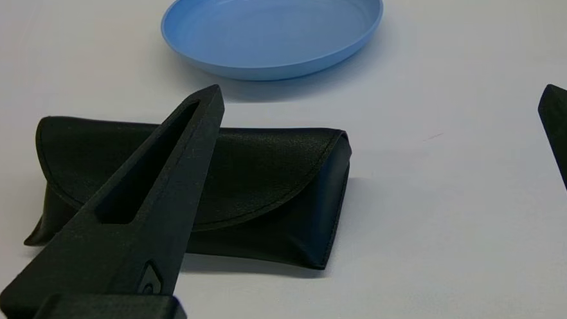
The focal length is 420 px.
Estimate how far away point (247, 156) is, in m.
0.209
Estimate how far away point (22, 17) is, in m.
0.445
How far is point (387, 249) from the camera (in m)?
0.207
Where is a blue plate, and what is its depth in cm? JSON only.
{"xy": [267, 24], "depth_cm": 40.3}
